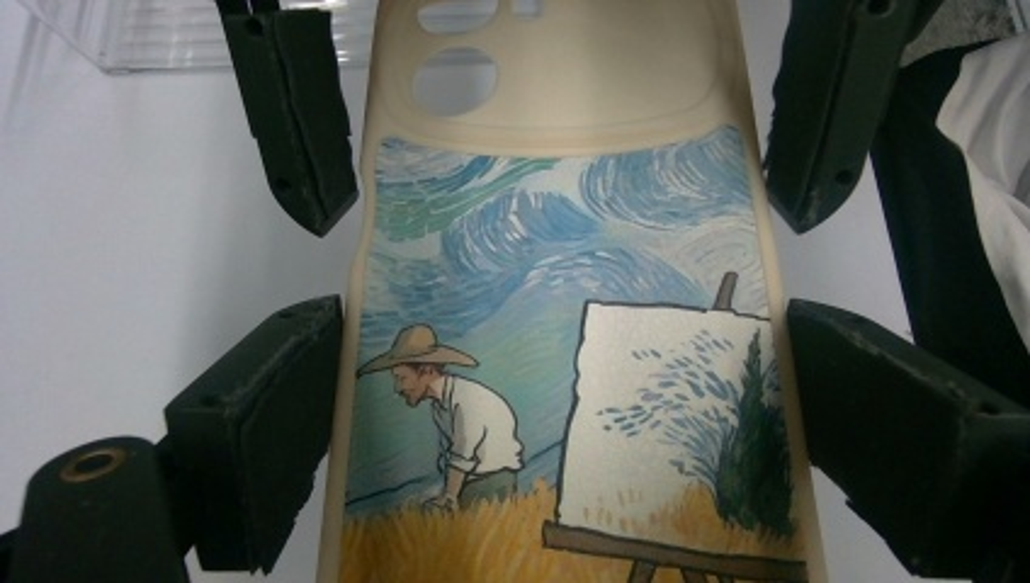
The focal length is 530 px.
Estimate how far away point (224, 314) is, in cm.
23.6
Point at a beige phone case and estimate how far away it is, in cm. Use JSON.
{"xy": [569, 443], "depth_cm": 7.9}
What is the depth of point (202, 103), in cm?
26.2
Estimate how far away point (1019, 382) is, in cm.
22.3
